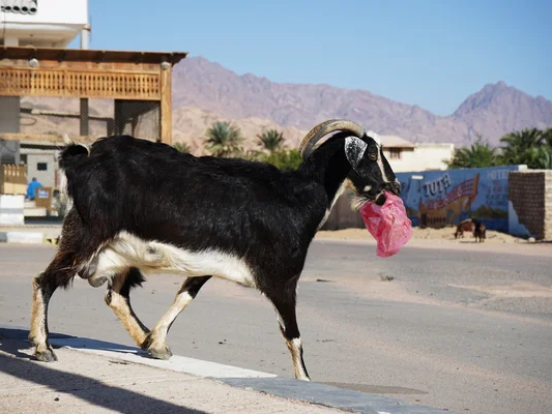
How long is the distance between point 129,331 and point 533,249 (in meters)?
25.4

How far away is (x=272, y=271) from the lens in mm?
7680

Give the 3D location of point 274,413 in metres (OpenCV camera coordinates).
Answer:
(-0.01, 1.22, 5.79)

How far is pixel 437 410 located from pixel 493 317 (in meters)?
7.84

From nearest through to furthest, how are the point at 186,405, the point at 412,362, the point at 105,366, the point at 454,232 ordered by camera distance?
the point at 186,405 → the point at 105,366 → the point at 412,362 → the point at 454,232

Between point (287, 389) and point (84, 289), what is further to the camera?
point (84, 289)

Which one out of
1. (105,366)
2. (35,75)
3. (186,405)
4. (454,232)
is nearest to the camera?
(186,405)

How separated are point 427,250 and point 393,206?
70.2 feet

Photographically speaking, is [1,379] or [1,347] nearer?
[1,379]

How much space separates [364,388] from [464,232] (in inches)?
1365

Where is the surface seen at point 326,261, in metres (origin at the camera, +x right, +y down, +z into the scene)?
(1.21, 1.30, 23.46)

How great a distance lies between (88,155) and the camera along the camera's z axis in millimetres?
7840

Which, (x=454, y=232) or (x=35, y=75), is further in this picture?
(x=454, y=232)

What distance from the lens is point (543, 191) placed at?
126 feet

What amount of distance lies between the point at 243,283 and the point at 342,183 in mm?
1231

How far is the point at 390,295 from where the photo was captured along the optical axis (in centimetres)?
1614

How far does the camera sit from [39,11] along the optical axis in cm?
3384

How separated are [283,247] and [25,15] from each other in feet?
92.1

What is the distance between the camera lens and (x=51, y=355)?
7378 mm

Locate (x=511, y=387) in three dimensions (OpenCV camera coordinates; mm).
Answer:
(1978, 1520, 8297)

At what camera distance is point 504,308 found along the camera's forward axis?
14519 mm

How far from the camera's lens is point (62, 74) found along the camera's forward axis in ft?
102

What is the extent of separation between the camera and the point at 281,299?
7645mm
